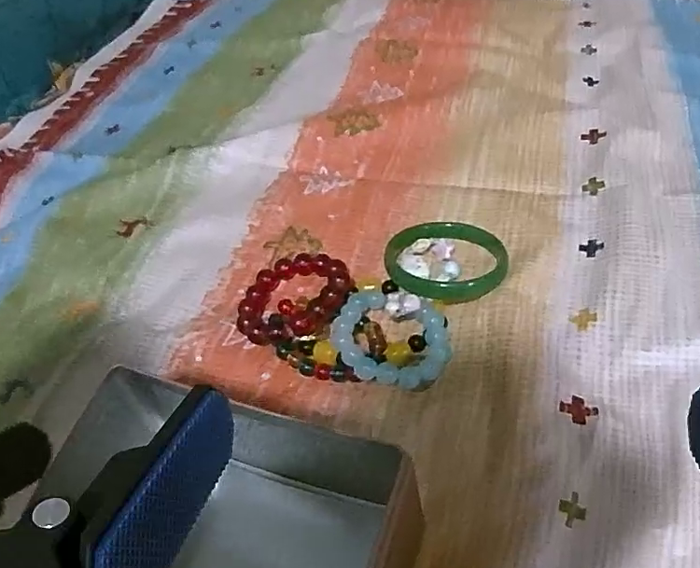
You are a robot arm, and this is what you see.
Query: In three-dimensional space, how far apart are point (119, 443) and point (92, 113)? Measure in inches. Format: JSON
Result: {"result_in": 18.3}
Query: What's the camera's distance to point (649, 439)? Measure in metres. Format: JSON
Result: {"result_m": 0.240}
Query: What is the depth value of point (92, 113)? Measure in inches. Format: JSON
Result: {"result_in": 23.1}
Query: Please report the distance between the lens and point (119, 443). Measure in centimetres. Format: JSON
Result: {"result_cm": 24.7}
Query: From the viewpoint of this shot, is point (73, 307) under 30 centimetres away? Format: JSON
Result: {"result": false}
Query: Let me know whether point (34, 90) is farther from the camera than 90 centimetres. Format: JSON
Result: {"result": false}
